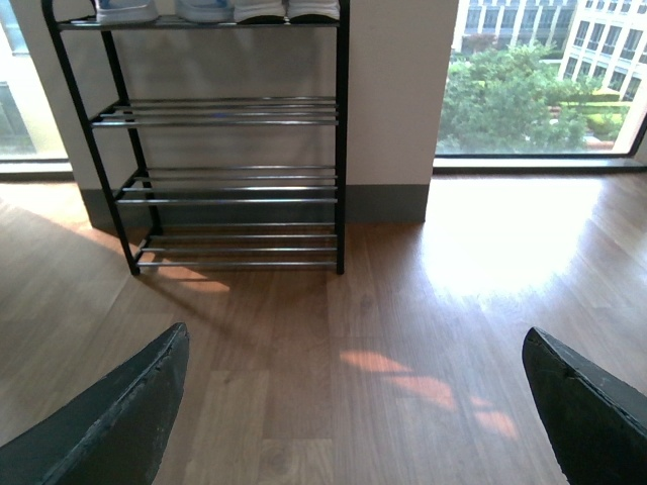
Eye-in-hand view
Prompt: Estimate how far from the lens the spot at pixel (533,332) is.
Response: roughly 9.6 cm

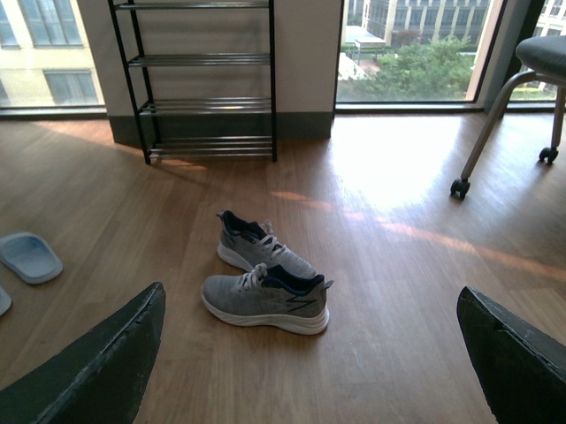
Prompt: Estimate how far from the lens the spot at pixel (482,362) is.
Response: roughly 8.7 cm

